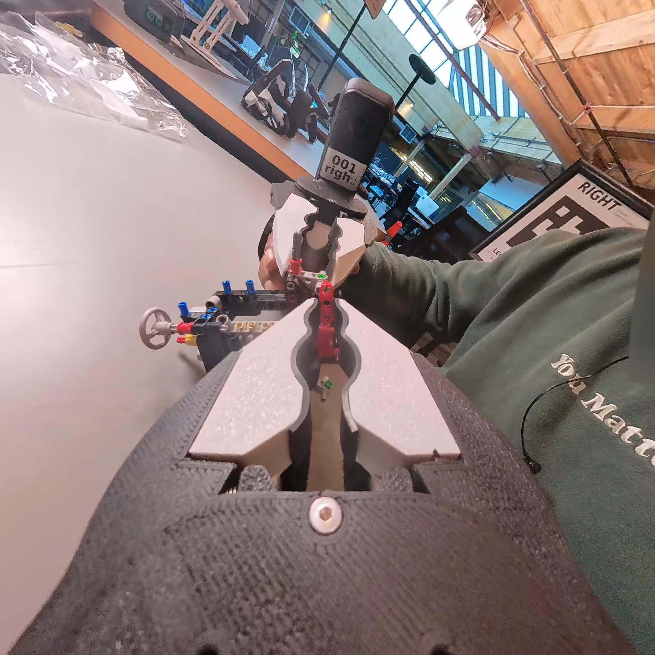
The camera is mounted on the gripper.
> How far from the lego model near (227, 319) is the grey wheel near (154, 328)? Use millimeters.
39 mm.
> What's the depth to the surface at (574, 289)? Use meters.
0.297 m.
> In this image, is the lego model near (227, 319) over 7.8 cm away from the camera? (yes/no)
Yes.
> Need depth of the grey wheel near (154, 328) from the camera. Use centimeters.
14.8 cm.
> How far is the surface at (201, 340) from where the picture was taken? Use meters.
0.146 m.
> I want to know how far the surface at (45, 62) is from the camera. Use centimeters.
31.4 cm.
